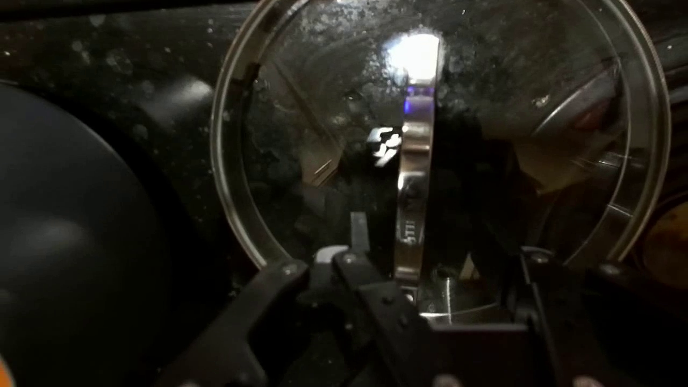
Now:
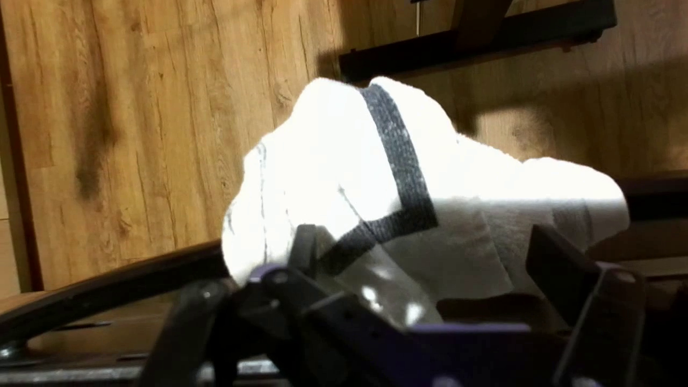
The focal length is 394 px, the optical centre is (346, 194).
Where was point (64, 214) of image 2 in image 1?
out of view
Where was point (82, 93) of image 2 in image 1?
out of view
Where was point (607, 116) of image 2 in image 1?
out of view
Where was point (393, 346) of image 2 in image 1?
on the gripper
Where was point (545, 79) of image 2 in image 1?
out of view
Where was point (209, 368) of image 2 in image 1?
on the gripper
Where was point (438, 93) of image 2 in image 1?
out of view
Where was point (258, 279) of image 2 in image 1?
on the gripper
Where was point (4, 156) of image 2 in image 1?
out of view
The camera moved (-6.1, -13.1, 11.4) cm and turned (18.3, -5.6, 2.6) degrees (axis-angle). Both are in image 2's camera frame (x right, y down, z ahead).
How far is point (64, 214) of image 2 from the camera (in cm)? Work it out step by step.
Match in image 1: out of view, so can't triangulate
Depth ≈ 124.3 cm
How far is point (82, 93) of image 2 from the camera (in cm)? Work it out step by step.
Match in image 1: out of view, so can't triangulate
Depth ≈ 120.5 cm
